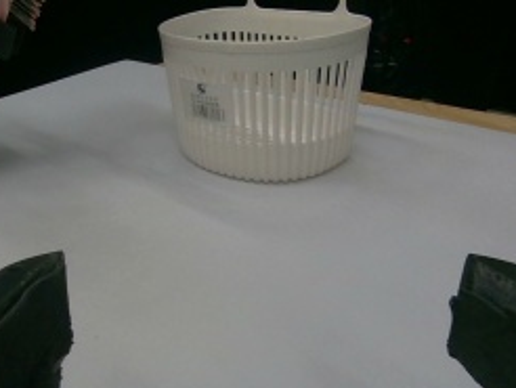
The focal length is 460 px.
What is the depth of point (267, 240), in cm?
28.5
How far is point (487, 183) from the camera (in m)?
0.322
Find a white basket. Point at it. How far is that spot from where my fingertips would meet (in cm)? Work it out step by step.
Where the fingertips would meet: pixel (249, 277), depth: about 11.2 cm
White basket: pixel (265, 66), depth: about 28.7 cm
Ahead = object depth - fingertip depth = 28.7 - 11.2 = 17.5 cm
Right of the fingertips: about 2.4 cm
Down from the fingertips: about -12.3 cm
Straight-line distance = sqrt(ahead^2 + right^2 + down^2) = sqrt(17.5^2 + 2.4^2 + (-12.3)^2) = 21.5 cm
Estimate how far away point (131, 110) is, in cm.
50.4
